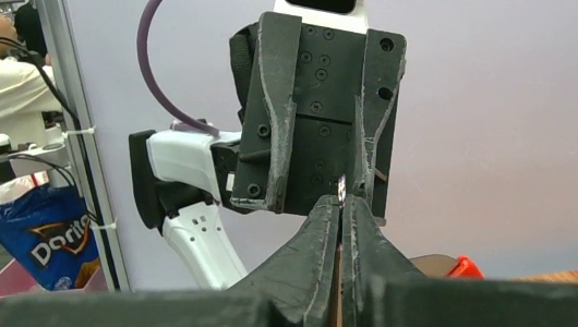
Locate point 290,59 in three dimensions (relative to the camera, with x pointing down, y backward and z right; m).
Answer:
(-0.050, -0.223, 0.001)

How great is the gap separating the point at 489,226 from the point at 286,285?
842 millimetres

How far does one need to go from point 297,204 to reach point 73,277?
705 millimetres

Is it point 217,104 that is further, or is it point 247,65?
point 217,104

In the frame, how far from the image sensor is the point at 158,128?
2.413ft

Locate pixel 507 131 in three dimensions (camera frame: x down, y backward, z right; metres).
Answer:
(-0.055, -0.770, 0.378)

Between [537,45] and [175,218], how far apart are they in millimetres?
617

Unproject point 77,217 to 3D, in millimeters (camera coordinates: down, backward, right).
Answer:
(88, -808, -342)

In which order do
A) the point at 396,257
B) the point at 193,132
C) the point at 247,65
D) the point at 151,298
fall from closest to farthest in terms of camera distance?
the point at 151,298 → the point at 396,257 → the point at 247,65 → the point at 193,132

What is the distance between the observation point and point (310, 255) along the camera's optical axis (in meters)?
0.096

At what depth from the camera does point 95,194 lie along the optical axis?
29.72 inches

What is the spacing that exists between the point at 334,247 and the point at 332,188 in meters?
0.138

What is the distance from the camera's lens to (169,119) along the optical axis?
2.402 feet

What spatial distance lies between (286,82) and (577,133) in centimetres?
76.1

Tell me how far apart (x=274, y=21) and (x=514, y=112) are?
656 mm

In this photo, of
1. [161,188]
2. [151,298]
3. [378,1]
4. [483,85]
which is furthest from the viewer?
[483,85]

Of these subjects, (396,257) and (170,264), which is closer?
(396,257)

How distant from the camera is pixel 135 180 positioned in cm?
58.2

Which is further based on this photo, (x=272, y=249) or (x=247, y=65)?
(x=272, y=249)

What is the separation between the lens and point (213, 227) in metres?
0.581

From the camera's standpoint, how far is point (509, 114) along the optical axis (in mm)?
761

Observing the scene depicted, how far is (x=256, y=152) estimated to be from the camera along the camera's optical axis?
0.227 m

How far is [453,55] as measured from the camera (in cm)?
72.3
